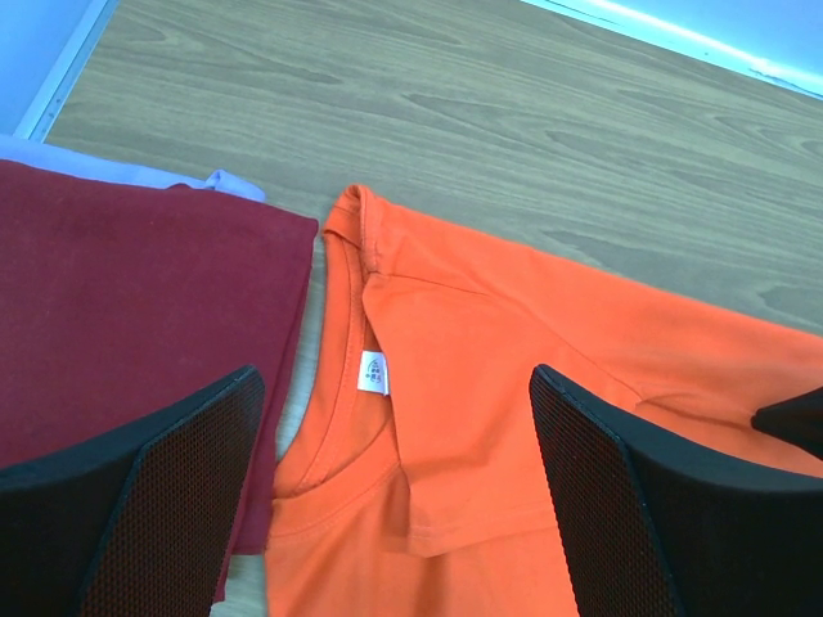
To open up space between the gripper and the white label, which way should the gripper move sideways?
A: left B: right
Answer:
B
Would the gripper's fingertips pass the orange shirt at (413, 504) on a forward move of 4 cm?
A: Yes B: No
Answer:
A
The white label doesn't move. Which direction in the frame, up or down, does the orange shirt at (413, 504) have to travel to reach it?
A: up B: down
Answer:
A
